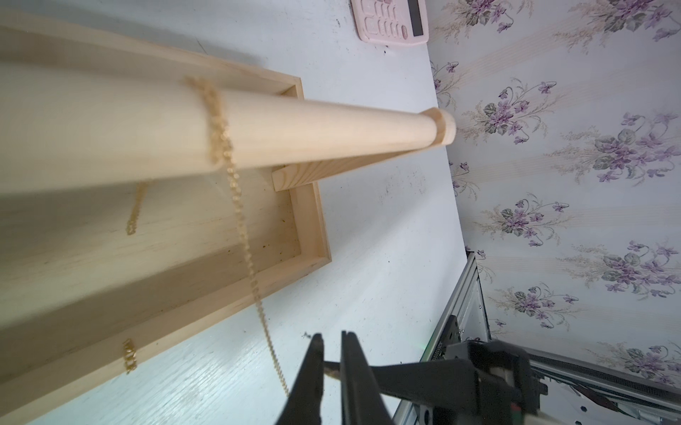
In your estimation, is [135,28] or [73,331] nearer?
[73,331]

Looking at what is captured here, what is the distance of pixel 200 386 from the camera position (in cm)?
16.7

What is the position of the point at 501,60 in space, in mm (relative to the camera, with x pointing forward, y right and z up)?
(483, 335, 284)

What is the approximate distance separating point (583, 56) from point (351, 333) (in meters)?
0.612

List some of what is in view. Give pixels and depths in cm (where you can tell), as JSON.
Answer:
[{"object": "necklace", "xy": [239, 217]}, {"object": "tray", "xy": [313, 224], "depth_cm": 21.4}]

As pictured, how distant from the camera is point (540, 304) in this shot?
601 millimetres

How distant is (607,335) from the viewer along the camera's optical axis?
0.536m

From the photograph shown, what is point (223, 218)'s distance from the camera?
182 millimetres

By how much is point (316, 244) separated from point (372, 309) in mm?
151

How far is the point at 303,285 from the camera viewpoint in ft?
0.778

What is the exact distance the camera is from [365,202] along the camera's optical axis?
0.316m

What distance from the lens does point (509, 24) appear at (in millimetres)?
457

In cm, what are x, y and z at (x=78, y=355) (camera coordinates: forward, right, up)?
(12.2, -13.2, -7.0)

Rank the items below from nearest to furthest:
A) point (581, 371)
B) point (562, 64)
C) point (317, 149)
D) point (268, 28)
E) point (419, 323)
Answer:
point (317, 149)
point (268, 28)
point (419, 323)
point (562, 64)
point (581, 371)

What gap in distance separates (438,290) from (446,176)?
0.767ft

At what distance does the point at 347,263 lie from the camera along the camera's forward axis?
284mm

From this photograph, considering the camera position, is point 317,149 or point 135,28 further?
point 135,28

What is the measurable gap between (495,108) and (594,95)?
149mm
